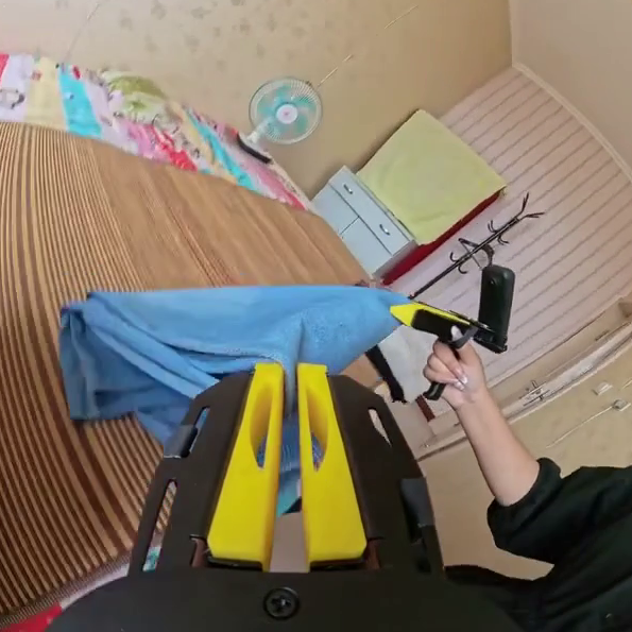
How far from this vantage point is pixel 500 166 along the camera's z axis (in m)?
3.141

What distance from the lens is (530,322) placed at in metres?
3.187

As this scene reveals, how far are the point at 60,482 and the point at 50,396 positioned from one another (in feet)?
0.387

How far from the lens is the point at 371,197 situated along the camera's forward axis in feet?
10.830

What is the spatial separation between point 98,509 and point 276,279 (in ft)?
2.730

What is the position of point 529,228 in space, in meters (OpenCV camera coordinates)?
(2.563, -1.153, 3.070)

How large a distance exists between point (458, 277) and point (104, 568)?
3959mm

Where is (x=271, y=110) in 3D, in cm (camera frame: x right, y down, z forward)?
(-29.1, -148.9, 189.7)

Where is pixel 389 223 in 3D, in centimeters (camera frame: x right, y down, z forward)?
(81.0, -104.1, 323.9)

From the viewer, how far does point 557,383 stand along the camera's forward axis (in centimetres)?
221.6

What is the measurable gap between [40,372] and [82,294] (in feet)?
0.549

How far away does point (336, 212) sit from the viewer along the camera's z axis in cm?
348.2

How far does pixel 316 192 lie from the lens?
3623 mm

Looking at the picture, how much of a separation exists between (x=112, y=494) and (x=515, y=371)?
4.162 meters

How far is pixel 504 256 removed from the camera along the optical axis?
3.251 metres

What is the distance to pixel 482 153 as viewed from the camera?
3225mm

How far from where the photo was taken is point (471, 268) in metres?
3.417

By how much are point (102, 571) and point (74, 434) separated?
0.176 metres
